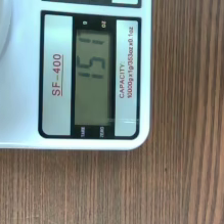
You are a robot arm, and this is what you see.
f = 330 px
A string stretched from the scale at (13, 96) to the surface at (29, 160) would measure 4.3 centimetres.
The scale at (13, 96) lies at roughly 17.0 centimetres from the camera.
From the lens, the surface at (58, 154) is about 19.6 centimetres away.
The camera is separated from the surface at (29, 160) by 19.3 centimetres.
